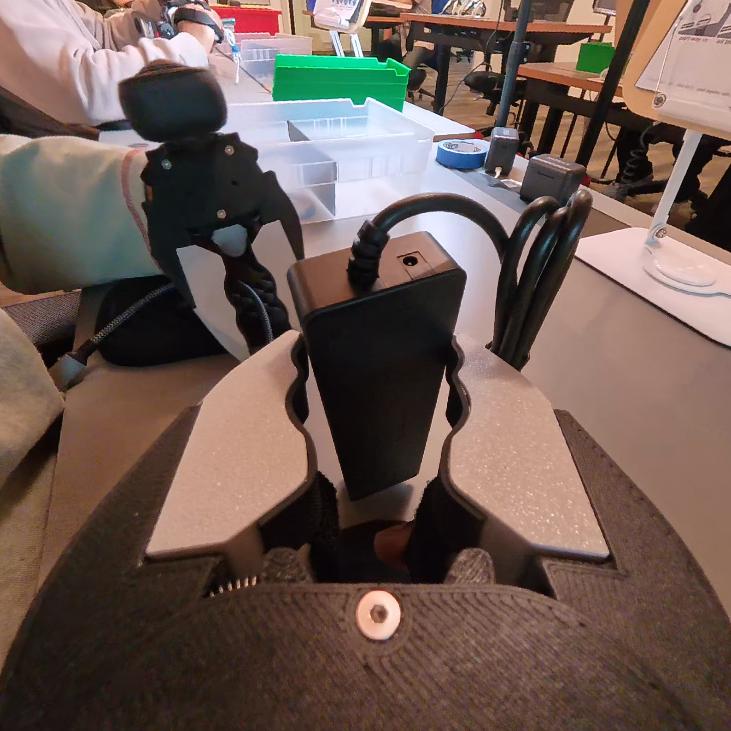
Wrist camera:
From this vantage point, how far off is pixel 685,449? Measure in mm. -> 260 millimetres
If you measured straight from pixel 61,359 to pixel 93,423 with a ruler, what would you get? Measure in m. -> 0.066 metres
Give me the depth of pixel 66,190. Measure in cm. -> 30.4 centimetres
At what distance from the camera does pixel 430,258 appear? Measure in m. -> 0.097 metres
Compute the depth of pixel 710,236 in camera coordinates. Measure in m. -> 1.597 metres
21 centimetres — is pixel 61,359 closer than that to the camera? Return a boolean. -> false
